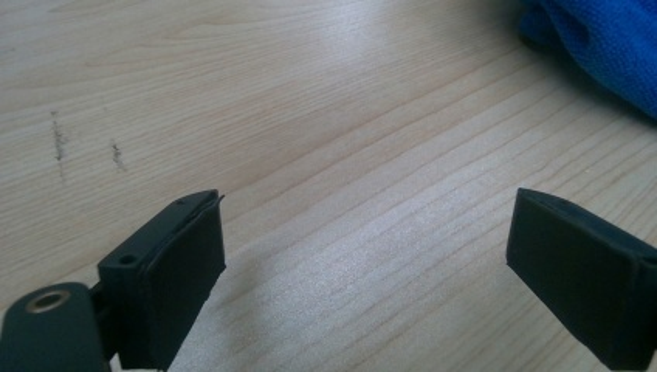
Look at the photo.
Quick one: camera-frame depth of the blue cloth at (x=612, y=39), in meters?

0.134 meters

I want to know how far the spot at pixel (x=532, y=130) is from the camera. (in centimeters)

14.5 centimeters

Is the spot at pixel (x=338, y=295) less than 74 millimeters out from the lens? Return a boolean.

false

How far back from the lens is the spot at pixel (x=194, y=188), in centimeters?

13.0 centimeters

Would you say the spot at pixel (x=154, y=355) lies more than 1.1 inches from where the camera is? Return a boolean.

true

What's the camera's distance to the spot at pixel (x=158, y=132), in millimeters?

144 millimeters

